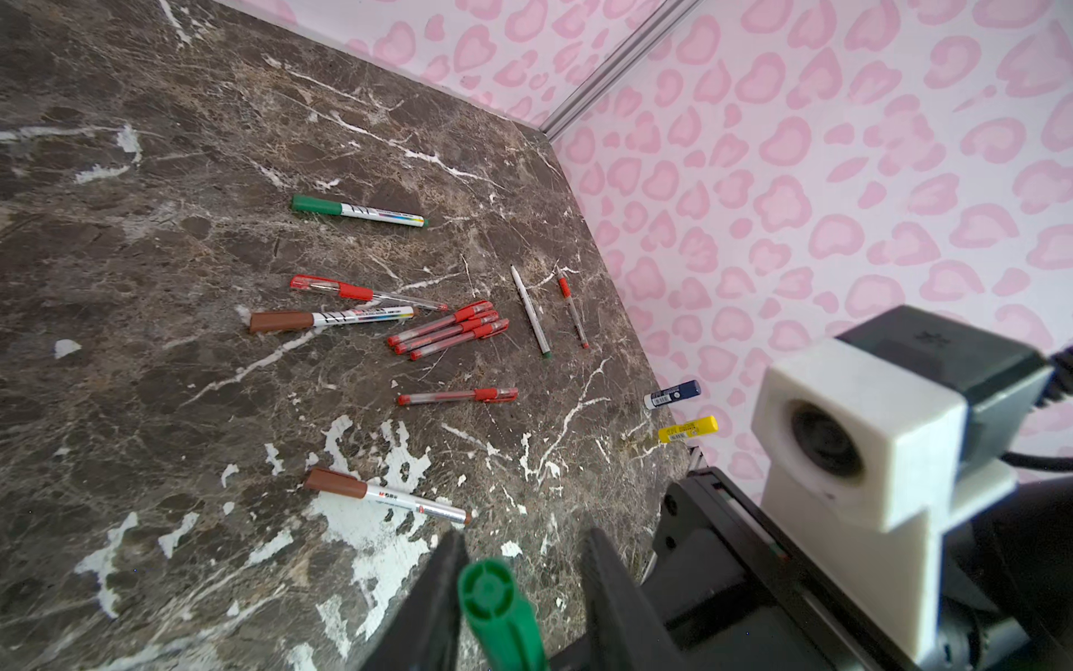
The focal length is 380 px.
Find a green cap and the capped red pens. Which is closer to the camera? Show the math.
Green cap: pixel (499, 610), depth ≈ 7.4 cm
Capped red pens: pixel (450, 331), depth ≈ 39.5 cm
Depths: 7.4 < 39.5
Closer to the camera: green cap
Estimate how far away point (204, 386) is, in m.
0.238
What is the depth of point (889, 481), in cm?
7.8
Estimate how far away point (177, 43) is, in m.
0.303
